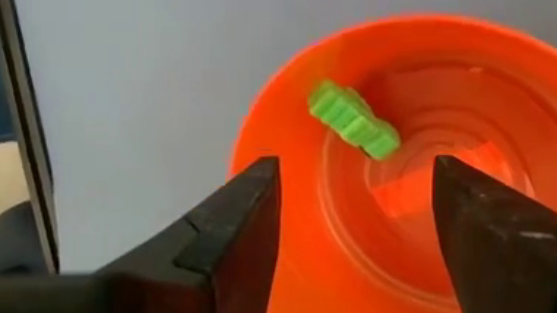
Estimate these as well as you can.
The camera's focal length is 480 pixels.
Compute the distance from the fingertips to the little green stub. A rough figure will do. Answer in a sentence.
The straight-line distance between the gripper tips and the little green stub is 4 cm.
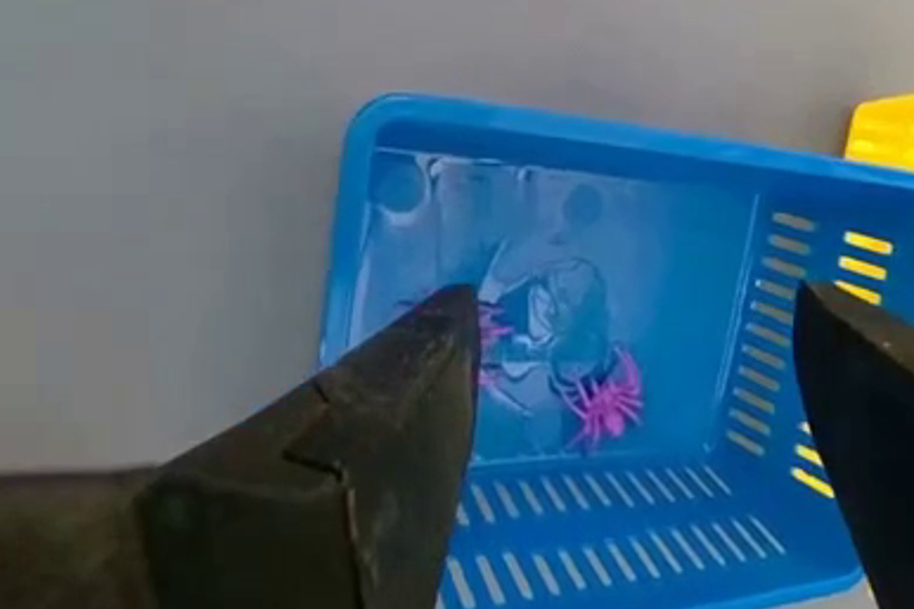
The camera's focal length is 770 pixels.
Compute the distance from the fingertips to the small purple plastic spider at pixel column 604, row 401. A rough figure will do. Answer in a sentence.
The straight-line distance between the gripper tips and the small purple plastic spider at pixel column 604, row 401 is 12 cm.
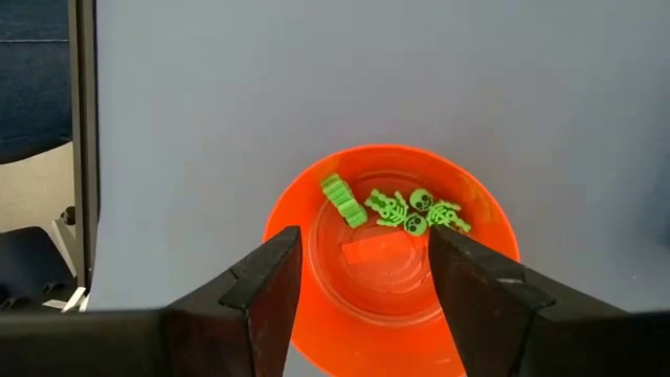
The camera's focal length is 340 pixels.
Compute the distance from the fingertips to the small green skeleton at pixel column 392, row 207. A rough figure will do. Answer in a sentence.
The straight-line distance between the gripper tips and the small green skeleton at pixel column 392, row 207 is 8 cm.
